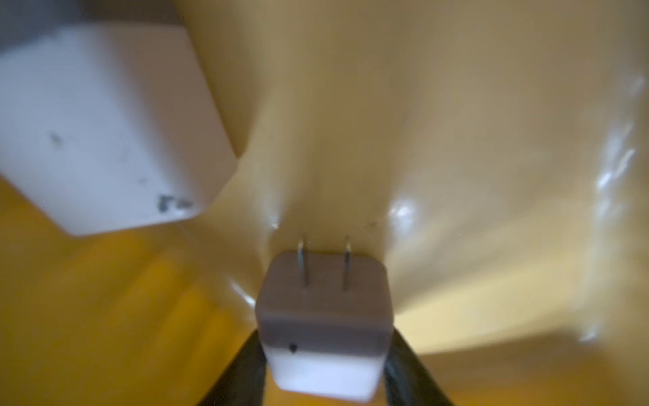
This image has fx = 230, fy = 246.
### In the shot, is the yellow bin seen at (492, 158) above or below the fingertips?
above

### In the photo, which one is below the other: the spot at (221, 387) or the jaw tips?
the spot at (221, 387)

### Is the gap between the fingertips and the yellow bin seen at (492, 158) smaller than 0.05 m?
no

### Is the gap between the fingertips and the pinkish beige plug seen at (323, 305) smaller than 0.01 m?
no

